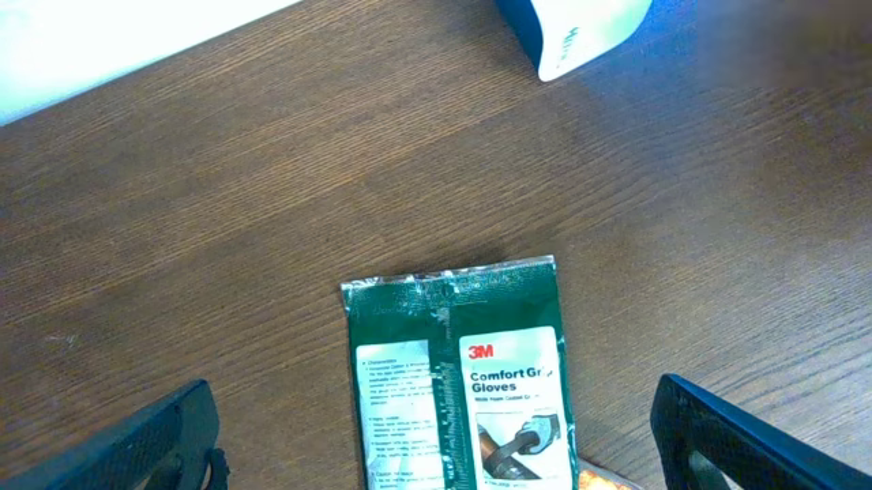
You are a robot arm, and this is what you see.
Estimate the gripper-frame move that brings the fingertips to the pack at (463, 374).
17 millimetres right, 124 millimetres down, 144 millimetres forward.
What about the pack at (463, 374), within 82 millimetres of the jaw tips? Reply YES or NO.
NO.
